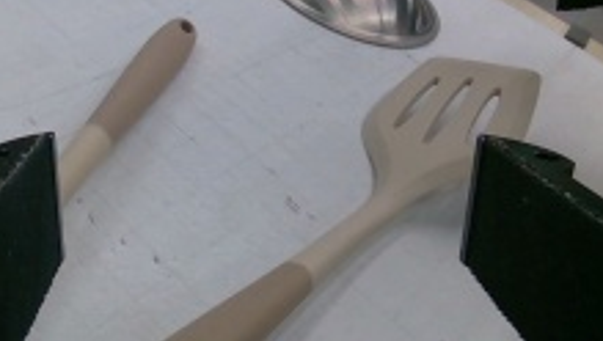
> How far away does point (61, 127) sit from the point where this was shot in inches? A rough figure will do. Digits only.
10
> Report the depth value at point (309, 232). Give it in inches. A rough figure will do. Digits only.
10
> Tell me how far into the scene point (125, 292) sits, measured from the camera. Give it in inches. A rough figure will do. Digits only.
8
